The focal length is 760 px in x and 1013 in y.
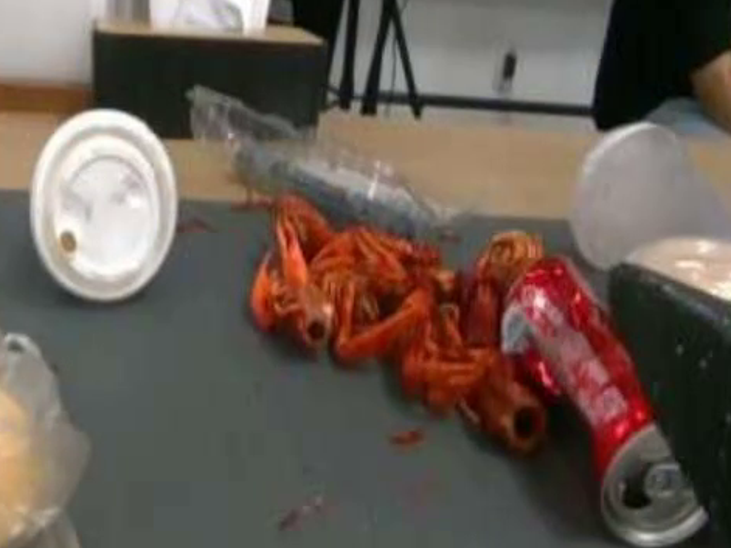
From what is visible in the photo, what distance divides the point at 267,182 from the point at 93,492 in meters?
0.316

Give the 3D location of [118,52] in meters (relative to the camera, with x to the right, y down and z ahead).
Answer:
(-0.233, -0.158, 0.684)

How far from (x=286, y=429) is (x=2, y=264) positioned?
0.229 metres

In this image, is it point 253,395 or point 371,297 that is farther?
point 371,297

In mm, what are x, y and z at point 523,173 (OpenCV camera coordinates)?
(155, -76, 802)

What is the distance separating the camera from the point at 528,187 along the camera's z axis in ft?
2.516

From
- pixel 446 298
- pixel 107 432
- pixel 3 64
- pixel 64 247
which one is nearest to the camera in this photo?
pixel 107 432

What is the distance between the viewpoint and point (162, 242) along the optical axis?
0.459 metres

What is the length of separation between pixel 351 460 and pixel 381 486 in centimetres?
1.9

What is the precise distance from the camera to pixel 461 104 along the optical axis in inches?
120.91

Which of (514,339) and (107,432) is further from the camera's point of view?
(514,339)

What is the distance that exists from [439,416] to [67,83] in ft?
1.716

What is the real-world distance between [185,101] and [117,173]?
0.298m

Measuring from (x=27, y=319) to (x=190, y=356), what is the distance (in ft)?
0.338

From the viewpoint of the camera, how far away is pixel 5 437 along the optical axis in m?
0.277

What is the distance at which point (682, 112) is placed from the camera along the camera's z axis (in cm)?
194.9

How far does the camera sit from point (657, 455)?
0.363 metres

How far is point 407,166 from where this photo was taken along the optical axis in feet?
2.505

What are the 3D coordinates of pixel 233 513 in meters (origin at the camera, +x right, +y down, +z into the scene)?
(-0.060, 0.081, 0.338)

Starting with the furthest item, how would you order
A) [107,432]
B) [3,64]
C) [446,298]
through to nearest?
[3,64] > [446,298] > [107,432]

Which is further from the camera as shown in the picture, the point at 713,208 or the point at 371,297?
the point at 713,208

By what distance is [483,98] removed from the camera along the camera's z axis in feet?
10.148

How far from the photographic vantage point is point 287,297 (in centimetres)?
45.3
